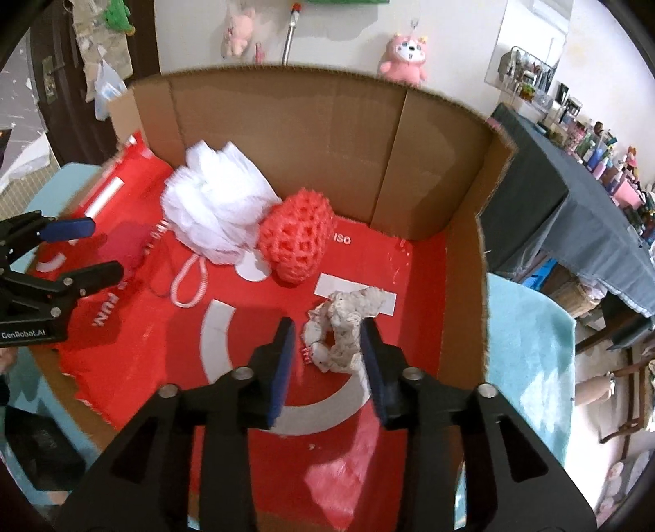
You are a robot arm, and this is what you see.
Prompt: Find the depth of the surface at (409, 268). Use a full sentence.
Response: The camera's distance to the surface at (409, 268) comes out to 21.5 centimeters.

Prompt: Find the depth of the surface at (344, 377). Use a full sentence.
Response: The camera's distance to the surface at (344, 377) comes out to 16.0 centimeters.

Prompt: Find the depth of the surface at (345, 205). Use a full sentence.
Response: The camera's distance to the surface at (345, 205) comes out to 22.4 centimeters.

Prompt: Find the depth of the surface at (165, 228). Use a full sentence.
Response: The camera's distance to the surface at (165, 228) comes out to 21.9 centimeters.

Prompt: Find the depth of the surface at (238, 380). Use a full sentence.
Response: The camera's distance to the surface at (238, 380) comes out to 7.1 centimeters.

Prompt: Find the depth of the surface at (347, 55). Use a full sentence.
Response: The camera's distance to the surface at (347, 55) comes out to 78.4 centimeters.

